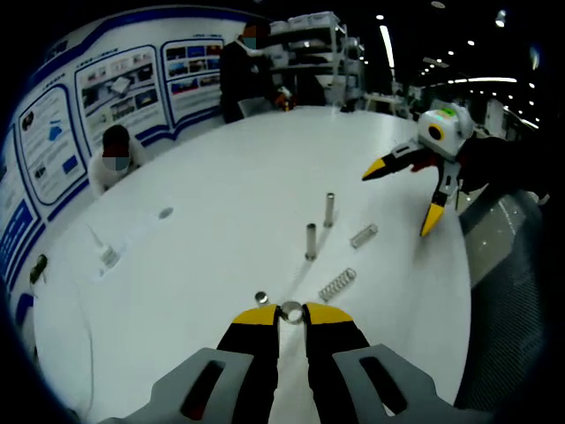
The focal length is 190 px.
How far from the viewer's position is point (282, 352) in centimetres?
15.8

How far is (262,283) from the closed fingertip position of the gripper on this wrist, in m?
0.12

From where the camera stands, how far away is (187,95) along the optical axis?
5.453ft

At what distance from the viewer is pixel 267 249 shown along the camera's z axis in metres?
0.27

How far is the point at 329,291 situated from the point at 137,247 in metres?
0.36

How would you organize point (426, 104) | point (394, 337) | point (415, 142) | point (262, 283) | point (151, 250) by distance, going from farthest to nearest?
point (426, 104), point (151, 250), point (415, 142), point (262, 283), point (394, 337)

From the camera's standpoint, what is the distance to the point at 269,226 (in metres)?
0.31

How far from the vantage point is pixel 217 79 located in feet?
6.22

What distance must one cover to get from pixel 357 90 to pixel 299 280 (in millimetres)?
3485

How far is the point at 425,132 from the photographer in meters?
0.21

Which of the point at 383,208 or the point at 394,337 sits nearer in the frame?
the point at 394,337

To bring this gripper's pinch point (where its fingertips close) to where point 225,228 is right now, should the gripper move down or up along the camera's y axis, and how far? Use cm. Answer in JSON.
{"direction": "up", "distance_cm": 3.8}

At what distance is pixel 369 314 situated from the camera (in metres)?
0.18

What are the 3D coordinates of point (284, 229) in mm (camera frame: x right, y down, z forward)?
(-3, 21, 303)

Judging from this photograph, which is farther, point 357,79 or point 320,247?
point 357,79

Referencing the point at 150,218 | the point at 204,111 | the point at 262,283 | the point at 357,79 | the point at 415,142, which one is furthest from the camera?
the point at 357,79

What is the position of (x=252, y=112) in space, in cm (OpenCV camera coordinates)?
(-27.1, -82.8, 131.2)

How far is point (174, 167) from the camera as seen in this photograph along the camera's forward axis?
23.32 inches

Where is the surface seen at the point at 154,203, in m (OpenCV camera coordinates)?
(-0.349, -0.034, 0.405)

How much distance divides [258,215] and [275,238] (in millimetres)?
70

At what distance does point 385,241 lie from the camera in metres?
0.26

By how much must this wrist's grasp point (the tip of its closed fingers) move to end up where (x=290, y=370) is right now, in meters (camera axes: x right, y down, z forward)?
(0.001, 0.097, 0.026)

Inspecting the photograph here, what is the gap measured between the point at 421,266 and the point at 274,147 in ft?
1.86

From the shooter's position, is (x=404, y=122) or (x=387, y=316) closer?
(x=387, y=316)

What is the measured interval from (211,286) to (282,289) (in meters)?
0.10

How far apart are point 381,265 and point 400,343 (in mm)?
114

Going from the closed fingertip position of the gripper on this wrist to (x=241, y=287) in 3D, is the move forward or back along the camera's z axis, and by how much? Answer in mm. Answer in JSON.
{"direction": "forward", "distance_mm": 110}
